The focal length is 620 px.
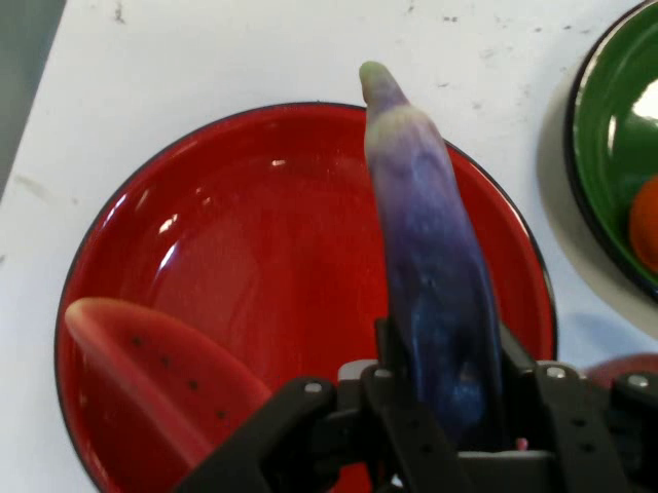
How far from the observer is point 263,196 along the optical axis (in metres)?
0.362

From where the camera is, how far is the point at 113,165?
38.0 cm

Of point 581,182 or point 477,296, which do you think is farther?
point 581,182

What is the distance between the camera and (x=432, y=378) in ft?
0.490

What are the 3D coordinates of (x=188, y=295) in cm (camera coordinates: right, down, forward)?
(-7.9, 2.8, 34.7)

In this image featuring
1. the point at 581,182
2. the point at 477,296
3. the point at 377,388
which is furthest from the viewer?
the point at 581,182

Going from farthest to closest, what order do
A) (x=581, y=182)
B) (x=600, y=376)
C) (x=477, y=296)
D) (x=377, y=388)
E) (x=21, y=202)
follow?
(x=21, y=202)
(x=581, y=182)
(x=600, y=376)
(x=477, y=296)
(x=377, y=388)

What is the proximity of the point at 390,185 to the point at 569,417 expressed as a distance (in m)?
0.072

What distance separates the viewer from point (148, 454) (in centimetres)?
30.9

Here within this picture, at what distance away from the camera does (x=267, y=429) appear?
0.118 m

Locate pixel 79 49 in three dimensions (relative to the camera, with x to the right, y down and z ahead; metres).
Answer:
(-0.163, -0.128, 0.410)

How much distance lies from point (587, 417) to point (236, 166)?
0.278 m

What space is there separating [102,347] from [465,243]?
0.169 metres

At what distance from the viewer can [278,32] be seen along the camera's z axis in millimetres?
405

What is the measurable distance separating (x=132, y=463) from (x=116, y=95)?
22.5 centimetres

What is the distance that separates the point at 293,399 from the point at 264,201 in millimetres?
239

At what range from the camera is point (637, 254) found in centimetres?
32.9

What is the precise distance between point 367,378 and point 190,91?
0.302 m

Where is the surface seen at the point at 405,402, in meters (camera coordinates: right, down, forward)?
(0.015, 0.031, 0.122)

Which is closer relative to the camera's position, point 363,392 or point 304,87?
point 363,392

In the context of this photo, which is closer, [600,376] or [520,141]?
[600,376]

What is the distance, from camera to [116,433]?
0.310m

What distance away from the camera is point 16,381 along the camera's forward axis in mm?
340
